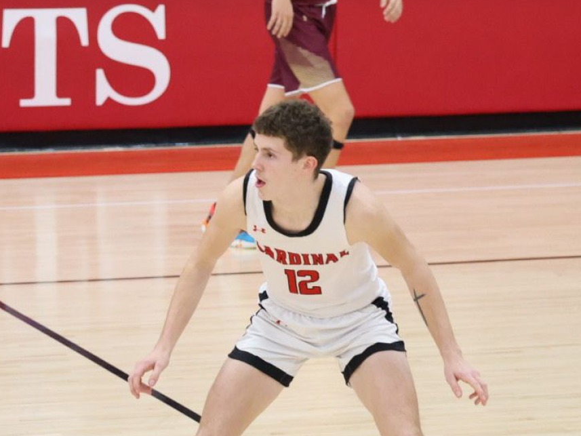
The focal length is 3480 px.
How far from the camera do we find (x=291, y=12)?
17488 mm

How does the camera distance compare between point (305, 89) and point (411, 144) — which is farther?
point (411, 144)

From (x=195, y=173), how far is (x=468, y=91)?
9.10ft

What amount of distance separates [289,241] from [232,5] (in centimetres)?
1374

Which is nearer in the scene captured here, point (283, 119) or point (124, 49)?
point (283, 119)

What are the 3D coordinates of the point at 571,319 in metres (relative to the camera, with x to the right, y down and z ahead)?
(1.30, 0.47, 16.11)

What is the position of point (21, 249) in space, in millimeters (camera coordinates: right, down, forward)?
(-1434, 166, 18539)

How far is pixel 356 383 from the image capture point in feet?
31.8

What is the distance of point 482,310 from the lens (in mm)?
16334

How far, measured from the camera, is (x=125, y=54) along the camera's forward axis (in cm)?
2304

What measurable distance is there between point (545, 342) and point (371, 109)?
8.67m

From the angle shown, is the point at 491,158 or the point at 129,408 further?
the point at 491,158

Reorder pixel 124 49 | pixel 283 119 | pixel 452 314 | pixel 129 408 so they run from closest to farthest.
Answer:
pixel 283 119
pixel 129 408
pixel 452 314
pixel 124 49

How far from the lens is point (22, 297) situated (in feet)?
55.2

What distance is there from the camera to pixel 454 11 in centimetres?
2382

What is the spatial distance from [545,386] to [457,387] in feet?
16.2

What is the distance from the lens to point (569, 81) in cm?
2446

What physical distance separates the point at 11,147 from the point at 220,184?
2.31m

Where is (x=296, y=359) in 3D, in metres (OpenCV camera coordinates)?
(0.02, 0.40, 9.78)

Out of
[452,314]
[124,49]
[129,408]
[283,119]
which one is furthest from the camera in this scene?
[124,49]

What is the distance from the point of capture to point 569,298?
1683 cm

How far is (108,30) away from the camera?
22857 mm

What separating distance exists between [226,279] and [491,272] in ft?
4.43
